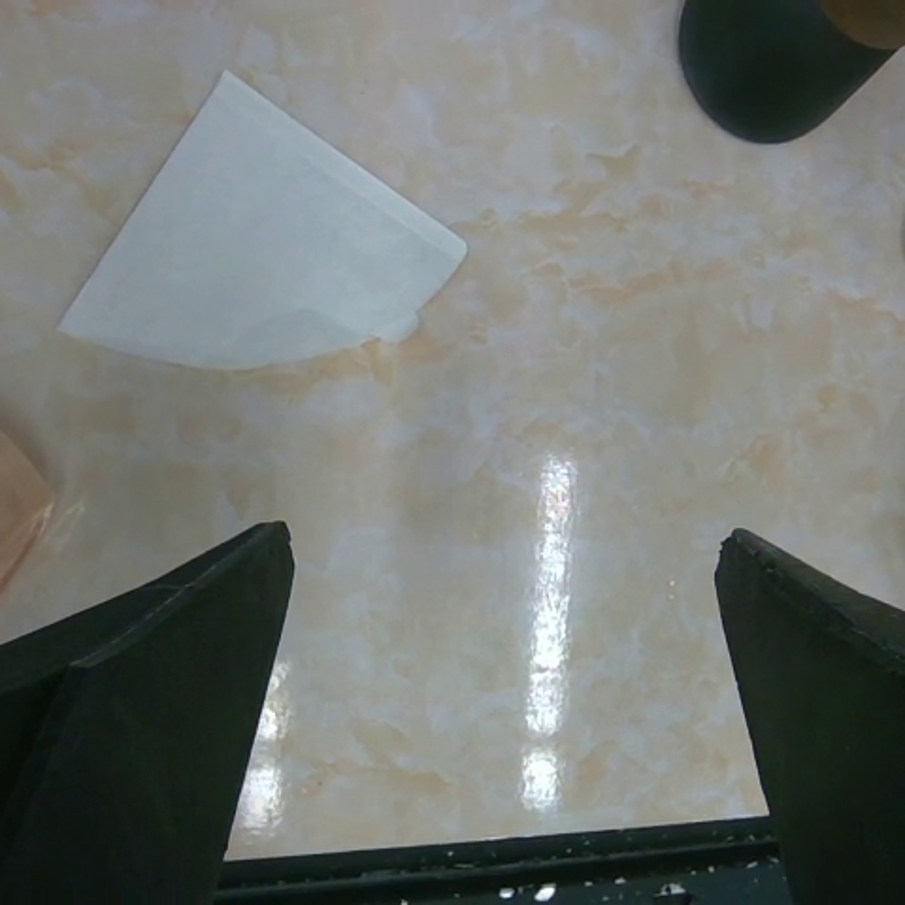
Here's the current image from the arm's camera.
distance camera the coffee filter at pixel (268, 234)
Give it in inches. Digits only. -> 11.3
Could you tell me the width of the coffee filter at pixel (268, 234) in inches? Digits only. -> 3.8
